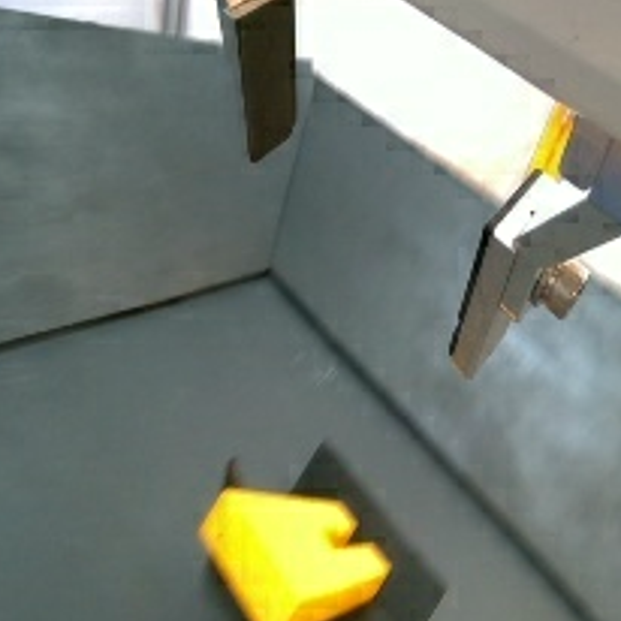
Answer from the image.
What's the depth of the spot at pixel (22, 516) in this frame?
303 mm

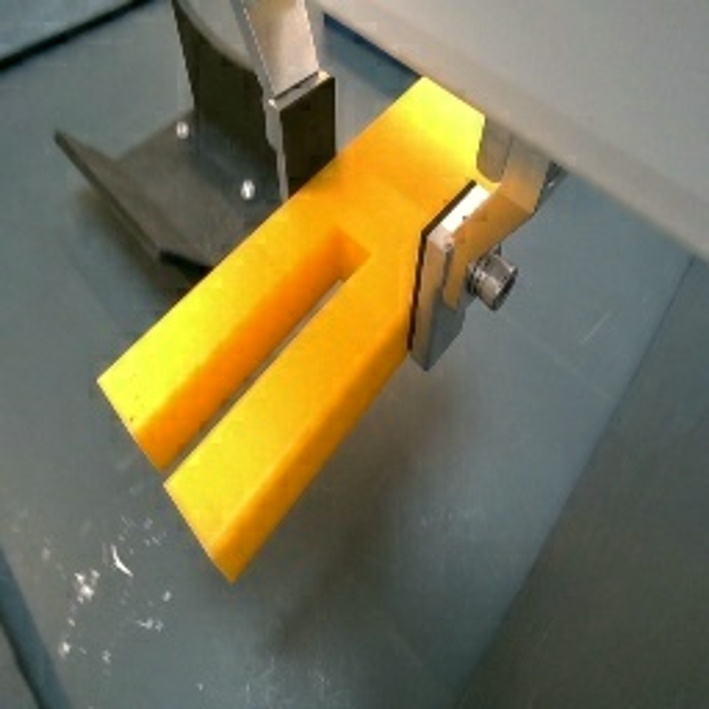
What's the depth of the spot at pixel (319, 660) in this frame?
172 mm

